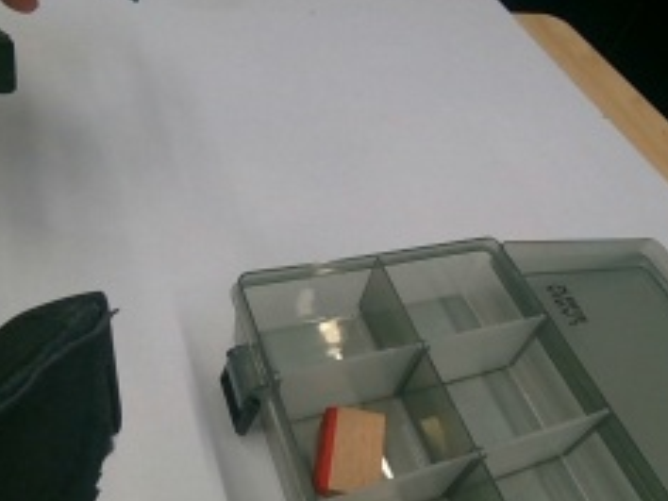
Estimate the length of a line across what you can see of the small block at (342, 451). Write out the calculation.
Actual size ≈ 2.4 cm
Edge pixels: (318, 451), (380, 451)
Size in pixels = 380 - 318 = 62 px
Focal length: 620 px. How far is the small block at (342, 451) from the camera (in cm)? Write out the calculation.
Depth = focal length · actual size / size in pixels = 620 · 2.4 / 62 = 24.0 cm
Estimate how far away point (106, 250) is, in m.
0.29
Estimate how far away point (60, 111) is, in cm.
34.8
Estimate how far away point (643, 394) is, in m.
0.30
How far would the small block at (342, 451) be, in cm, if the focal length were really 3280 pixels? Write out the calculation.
Depth = focal length · actual size / size in pixels = 3280 · 2.4 / 62 = 127.0 cm
